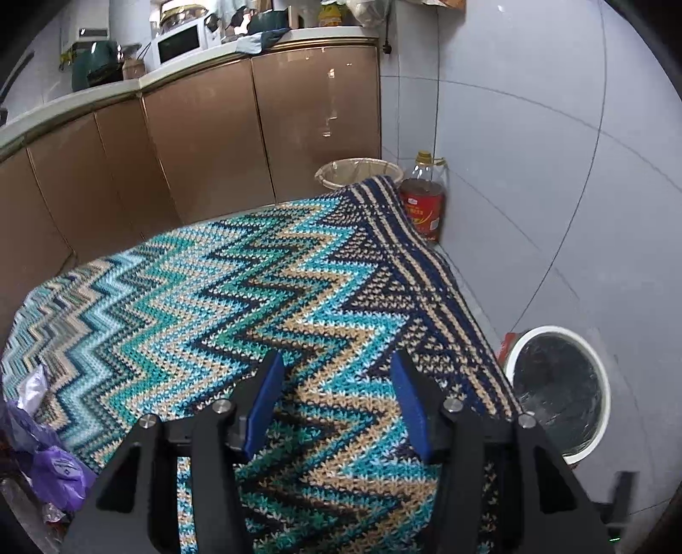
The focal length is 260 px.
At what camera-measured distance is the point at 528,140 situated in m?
0.37

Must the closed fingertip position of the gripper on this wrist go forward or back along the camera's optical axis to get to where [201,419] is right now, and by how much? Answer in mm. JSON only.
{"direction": "back", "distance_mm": 64}

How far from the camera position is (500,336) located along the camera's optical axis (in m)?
0.62

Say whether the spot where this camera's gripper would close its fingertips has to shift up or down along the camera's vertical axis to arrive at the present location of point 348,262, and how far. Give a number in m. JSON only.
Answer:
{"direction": "up", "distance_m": 0.052}

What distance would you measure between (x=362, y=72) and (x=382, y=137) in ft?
0.92

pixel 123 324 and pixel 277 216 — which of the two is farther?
pixel 277 216

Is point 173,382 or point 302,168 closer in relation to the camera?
point 173,382

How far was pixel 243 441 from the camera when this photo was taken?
6.3 cm

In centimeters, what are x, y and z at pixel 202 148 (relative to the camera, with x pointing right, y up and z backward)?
(-51.3, 52.6, -79.3)

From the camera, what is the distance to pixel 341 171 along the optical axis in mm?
838

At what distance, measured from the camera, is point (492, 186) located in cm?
55.0

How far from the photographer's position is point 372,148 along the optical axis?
0.91 metres

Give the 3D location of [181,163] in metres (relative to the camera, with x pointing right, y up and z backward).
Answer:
(-0.611, 0.486, -0.809)

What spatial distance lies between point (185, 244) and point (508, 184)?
638mm

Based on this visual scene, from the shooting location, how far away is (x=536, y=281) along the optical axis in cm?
45.5

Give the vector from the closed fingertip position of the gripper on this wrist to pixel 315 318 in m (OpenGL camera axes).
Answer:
(-0.012, 0.017, -0.016)

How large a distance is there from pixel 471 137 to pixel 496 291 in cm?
43.3

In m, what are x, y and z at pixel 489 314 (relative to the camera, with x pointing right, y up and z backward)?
(0.443, -0.079, -0.673)

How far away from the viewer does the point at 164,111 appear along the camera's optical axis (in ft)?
2.09

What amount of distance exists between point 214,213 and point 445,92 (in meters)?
1.00

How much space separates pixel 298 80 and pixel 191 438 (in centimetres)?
98.2

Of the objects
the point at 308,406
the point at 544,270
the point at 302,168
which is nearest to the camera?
the point at 308,406

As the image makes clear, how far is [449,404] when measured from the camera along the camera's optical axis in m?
0.08

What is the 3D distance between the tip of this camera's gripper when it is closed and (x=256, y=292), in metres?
0.07

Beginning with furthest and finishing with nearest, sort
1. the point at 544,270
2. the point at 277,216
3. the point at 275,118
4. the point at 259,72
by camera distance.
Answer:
the point at 275,118 > the point at 259,72 > the point at 544,270 > the point at 277,216

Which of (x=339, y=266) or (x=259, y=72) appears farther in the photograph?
(x=259, y=72)

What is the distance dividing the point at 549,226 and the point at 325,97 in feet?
2.64
